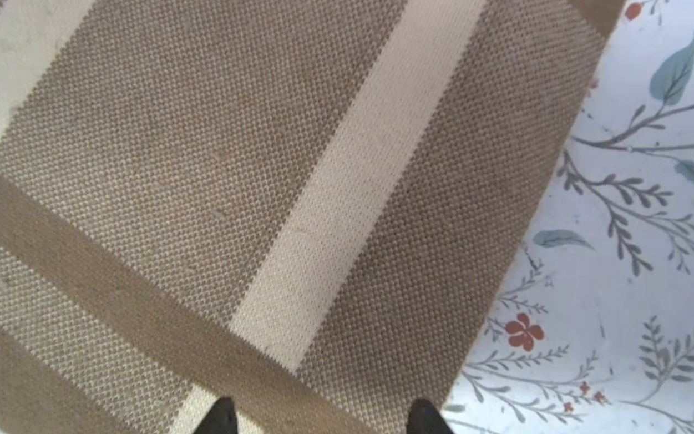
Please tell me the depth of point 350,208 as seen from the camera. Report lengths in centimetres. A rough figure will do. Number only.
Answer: 15
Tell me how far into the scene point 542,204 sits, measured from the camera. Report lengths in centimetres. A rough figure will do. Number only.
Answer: 16
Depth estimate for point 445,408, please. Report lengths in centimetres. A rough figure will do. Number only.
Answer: 15
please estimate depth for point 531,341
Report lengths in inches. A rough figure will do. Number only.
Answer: 6
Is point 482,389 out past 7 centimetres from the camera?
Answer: yep
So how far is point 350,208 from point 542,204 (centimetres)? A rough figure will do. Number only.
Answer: 8
